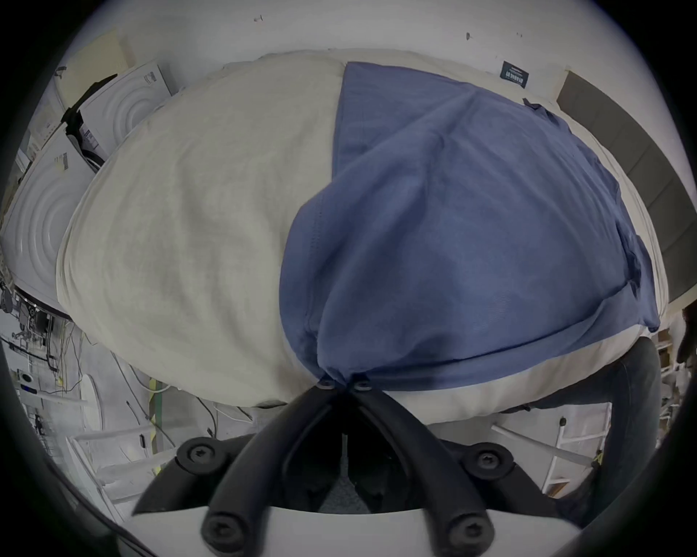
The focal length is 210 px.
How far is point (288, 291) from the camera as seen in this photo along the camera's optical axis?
0.103 meters

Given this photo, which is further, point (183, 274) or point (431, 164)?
point (431, 164)

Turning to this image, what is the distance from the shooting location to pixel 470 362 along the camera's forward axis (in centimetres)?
10.4

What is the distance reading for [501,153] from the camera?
14.0 centimetres

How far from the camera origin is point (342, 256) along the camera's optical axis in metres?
0.108

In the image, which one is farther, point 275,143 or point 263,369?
point 275,143

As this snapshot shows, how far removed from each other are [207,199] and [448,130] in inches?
8.45

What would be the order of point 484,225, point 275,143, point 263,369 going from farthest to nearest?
point 275,143 > point 484,225 > point 263,369

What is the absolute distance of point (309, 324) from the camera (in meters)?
0.102

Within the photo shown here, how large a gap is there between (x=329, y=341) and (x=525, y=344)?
13.1cm

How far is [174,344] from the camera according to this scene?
0.092 m

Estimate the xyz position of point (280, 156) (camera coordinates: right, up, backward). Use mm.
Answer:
(-53, 96, -137)

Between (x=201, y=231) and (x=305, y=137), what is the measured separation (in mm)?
113

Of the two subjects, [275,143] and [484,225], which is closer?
[484,225]

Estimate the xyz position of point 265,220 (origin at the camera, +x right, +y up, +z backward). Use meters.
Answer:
(-0.050, 0.036, -0.115)

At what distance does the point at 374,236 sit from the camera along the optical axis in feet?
0.352

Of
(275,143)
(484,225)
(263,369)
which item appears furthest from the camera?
(275,143)

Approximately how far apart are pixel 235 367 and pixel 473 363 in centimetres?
13.7

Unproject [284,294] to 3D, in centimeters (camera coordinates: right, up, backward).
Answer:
(-3.3, -0.8, -10.3)

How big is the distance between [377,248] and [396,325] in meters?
0.042

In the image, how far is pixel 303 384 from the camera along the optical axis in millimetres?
101

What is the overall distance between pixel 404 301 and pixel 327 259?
0.151 ft

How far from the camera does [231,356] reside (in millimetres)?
95
